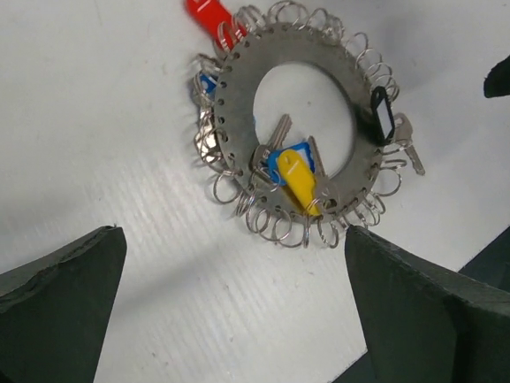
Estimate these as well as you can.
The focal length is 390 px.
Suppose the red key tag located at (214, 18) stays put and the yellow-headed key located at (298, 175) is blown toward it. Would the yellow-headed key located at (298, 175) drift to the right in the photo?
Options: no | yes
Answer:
no
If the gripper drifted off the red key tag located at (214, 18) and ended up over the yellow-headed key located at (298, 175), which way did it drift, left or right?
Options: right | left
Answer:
right
